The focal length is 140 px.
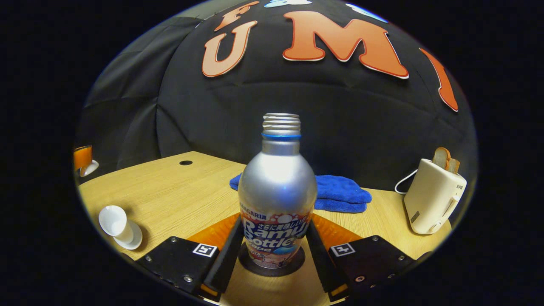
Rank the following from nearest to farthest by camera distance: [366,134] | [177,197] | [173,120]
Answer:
[177,197] → [366,134] → [173,120]

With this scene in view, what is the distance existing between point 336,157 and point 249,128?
27.1 cm

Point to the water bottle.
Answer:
(277, 199)

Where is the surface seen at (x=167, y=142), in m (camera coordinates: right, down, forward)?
(-0.534, -0.079, 0.520)

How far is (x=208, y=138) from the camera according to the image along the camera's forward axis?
48.2cm

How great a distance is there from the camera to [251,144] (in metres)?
0.421

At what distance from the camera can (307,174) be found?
8.6cm

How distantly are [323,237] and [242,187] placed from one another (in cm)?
8.2

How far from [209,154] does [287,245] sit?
0.515m

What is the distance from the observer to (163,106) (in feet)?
1.443

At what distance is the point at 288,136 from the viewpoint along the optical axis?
82 millimetres

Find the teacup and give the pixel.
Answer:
(115, 225)

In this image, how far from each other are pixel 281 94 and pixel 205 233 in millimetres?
358

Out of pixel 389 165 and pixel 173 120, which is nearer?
pixel 389 165

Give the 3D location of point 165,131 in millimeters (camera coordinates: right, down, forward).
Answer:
(-535, -139, 496)

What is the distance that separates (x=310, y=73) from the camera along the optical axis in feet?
0.883

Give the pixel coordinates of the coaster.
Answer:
(272, 272)

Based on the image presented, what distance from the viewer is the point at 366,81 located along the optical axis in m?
0.218

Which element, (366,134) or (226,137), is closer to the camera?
(366,134)

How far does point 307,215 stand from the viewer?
86mm
